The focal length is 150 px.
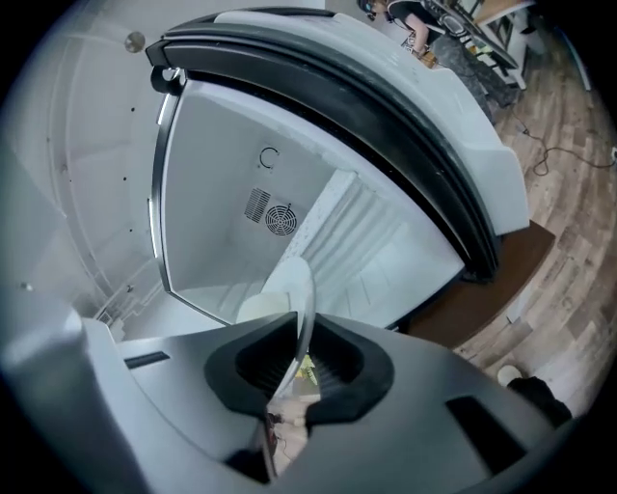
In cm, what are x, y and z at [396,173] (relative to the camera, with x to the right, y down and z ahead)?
(7.8, -6.2, 10.8)

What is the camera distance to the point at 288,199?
0.34 meters

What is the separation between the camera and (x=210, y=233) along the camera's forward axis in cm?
30.9

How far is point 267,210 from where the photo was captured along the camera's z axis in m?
0.36

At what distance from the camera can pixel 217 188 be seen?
0.24m

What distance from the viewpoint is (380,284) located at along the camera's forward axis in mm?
303

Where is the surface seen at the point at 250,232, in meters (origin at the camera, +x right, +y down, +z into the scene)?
(-0.161, -0.035, 0.399)

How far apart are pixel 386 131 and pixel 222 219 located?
1.206ft

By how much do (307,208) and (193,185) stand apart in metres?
0.24

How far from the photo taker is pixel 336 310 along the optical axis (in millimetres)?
395

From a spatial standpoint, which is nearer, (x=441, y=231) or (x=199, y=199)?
(x=441, y=231)

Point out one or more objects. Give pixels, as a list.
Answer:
- plate [297, 289]

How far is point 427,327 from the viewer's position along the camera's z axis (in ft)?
0.66

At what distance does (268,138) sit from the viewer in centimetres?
26.8

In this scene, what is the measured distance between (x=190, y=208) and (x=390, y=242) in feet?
1.39

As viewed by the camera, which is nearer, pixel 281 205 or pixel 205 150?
pixel 205 150

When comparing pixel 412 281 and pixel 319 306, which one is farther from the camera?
pixel 319 306

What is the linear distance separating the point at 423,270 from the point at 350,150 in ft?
0.78
